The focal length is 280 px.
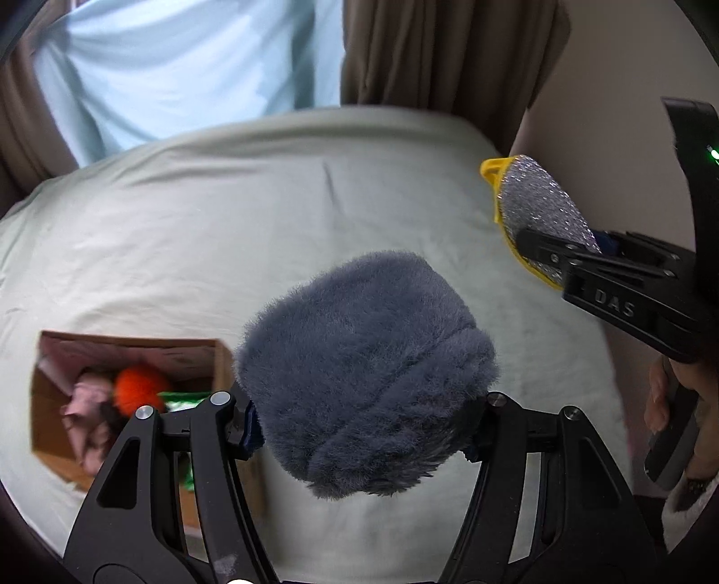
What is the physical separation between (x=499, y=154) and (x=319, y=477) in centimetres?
68.1

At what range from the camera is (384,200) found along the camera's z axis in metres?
0.426

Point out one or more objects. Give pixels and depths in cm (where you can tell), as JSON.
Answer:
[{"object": "grey fluffy toy", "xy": [366, 373], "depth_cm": 6.8}, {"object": "bed", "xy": [180, 234], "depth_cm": 37.2}, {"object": "open cardboard box", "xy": [50, 404]}]

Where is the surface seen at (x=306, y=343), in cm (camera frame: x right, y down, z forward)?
(-1.5, 1.8, 7.5)

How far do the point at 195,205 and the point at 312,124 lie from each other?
285 mm

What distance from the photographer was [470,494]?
202 mm

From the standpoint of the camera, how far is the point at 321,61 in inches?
24.97

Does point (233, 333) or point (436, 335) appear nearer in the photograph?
point (436, 335)

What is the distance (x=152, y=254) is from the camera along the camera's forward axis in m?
0.346

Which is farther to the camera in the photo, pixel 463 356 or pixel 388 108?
pixel 388 108

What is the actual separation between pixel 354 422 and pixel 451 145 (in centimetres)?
60.0

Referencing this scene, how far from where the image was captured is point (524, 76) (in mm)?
492

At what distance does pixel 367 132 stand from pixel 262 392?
0.557 m

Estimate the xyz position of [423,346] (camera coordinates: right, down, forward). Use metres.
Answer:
(0.017, 0.018, 0.070)

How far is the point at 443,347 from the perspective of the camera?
0.070 meters

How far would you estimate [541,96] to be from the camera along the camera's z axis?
0.506 m

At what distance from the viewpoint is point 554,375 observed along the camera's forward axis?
10.77 inches

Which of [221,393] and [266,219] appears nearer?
[221,393]
